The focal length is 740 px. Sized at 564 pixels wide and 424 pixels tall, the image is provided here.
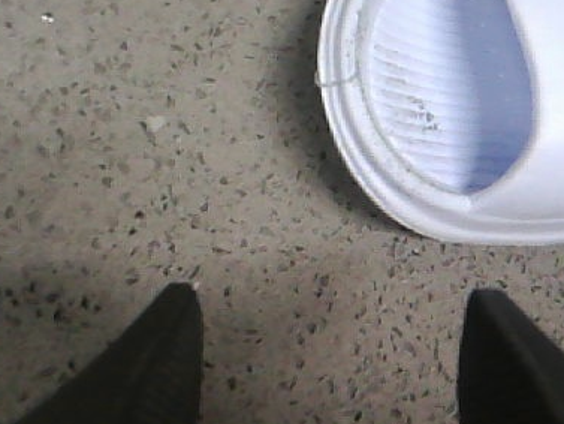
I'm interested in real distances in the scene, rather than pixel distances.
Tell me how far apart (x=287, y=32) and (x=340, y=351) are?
3.46 inches

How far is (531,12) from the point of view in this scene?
0.180m

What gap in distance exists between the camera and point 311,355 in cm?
18.6

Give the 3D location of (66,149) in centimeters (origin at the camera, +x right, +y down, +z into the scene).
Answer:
(-5.0, -1.5, 17.6)

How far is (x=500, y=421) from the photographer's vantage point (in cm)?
9.8

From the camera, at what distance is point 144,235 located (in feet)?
0.583

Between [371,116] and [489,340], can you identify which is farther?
[371,116]

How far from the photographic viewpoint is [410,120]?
0.608ft

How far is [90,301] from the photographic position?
0.558 ft

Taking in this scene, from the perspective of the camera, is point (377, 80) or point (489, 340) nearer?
point (489, 340)

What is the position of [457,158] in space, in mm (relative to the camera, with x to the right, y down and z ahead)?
(45, -14, 186)

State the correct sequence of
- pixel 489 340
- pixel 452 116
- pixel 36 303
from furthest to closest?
pixel 452 116
pixel 36 303
pixel 489 340

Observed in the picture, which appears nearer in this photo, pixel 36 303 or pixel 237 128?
pixel 36 303

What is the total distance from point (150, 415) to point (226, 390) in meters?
0.092

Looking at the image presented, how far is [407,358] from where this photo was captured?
196mm

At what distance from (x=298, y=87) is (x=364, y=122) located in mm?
37

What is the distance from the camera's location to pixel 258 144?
7.63 inches

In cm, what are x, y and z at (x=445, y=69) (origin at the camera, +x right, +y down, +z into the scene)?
(4.5, -3.9, 19.8)

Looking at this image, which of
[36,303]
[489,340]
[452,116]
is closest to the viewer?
[489,340]

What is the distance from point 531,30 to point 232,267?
9.5 centimetres

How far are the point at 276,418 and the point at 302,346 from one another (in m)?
0.017

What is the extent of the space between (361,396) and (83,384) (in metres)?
0.115

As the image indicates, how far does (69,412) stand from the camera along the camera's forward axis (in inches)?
3.15
